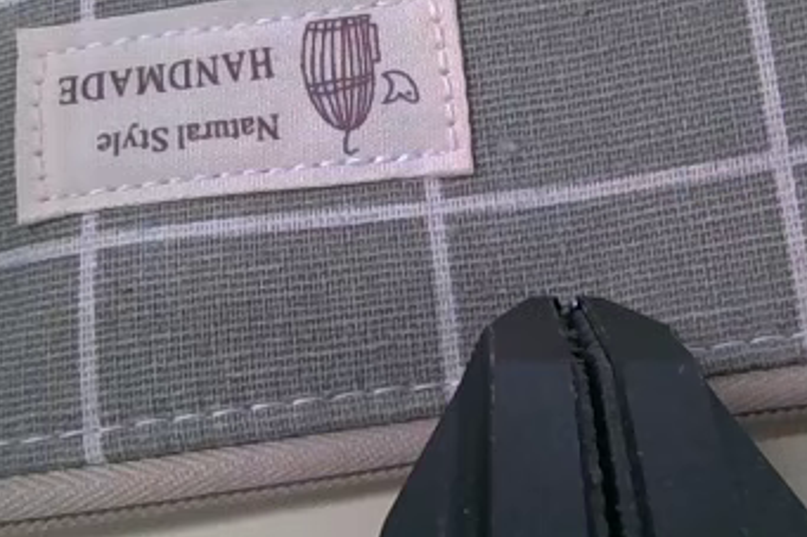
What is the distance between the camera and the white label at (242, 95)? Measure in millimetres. It's about 110 millimetres away.
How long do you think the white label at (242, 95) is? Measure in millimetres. I'd guess 56 millimetres.
